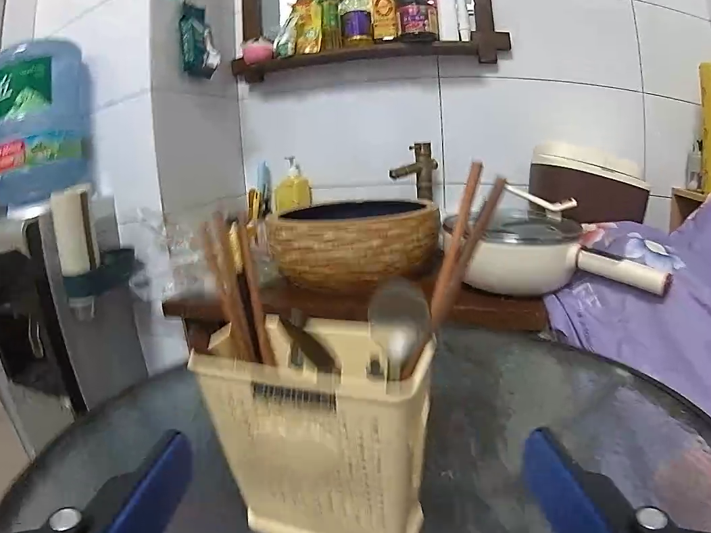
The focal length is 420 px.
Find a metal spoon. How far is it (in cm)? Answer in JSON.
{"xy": [399, 316], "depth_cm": 23.8}
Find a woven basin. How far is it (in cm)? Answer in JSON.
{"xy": [339, 246], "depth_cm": 76.1}
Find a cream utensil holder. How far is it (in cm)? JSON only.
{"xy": [324, 456], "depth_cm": 23.5}
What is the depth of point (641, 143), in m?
0.895
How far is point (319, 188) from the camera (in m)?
1.168
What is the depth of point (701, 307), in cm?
50.8
